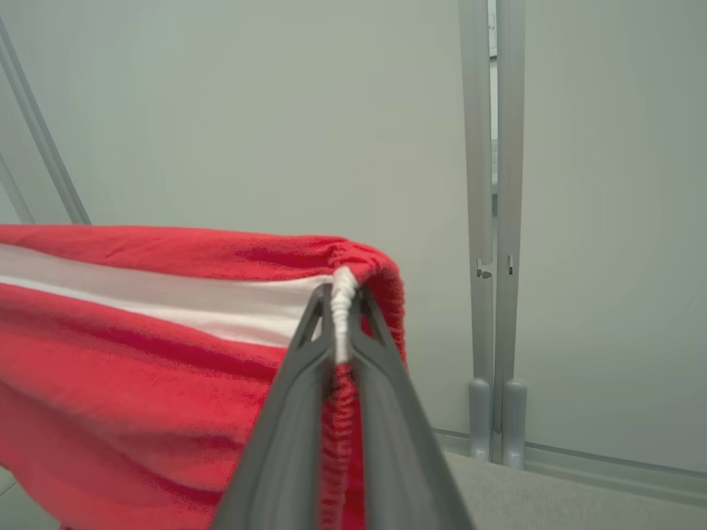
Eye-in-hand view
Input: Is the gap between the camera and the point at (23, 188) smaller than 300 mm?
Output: no
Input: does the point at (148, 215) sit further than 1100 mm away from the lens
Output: no
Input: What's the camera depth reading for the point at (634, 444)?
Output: 651 mm
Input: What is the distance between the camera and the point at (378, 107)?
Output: 548 mm
